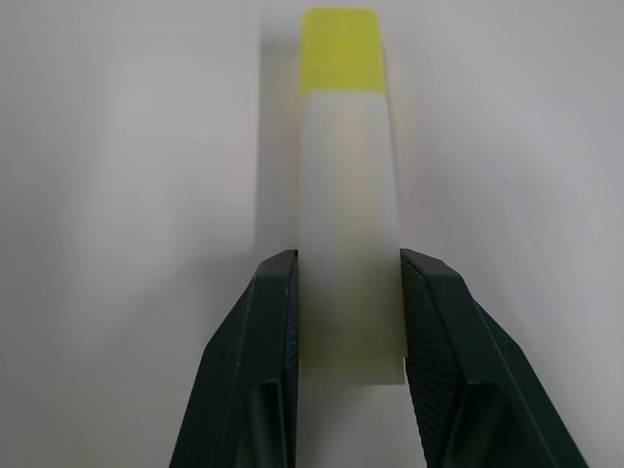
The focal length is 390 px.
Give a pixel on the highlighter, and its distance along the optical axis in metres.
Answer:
[345, 175], 0.094 metres

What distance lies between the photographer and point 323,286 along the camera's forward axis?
85 millimetres

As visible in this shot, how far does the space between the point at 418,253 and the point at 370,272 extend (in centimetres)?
1.2

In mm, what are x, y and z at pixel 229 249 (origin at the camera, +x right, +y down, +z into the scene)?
(-21, 4, 106)

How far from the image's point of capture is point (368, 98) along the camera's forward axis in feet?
0.34

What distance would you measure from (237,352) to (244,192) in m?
0.06

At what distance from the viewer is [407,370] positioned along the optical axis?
0.262 feet

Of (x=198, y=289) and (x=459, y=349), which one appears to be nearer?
(x=459, y=349)

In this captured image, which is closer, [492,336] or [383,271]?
[492,336]

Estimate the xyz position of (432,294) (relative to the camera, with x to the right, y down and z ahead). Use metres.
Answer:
(0.023, 0.011, 0.069)

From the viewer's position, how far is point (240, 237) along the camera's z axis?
0.354 ft

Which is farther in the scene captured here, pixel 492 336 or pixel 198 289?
pixel 198 289

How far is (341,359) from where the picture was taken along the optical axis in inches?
3.16

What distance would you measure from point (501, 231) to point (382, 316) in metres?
0.06

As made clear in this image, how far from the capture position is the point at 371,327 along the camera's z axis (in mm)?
82

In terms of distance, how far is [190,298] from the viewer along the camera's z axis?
0.10 metres

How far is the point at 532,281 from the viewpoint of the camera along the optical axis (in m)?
0.11
